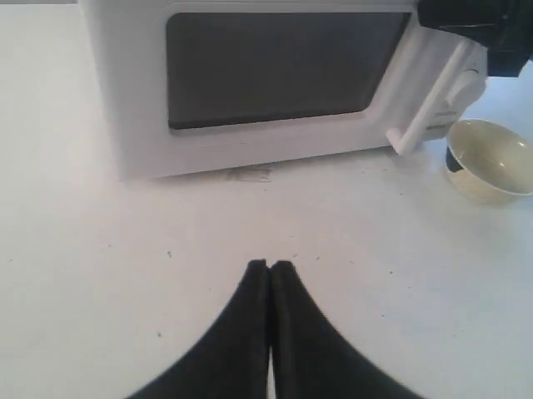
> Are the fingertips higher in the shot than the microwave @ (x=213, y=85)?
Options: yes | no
no
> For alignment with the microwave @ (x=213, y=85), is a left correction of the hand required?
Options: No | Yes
Yes
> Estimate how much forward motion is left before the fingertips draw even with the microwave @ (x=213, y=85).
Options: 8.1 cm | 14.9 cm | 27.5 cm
27.5 cm
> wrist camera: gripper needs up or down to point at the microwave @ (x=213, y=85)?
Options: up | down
up
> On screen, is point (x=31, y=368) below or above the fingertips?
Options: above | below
below
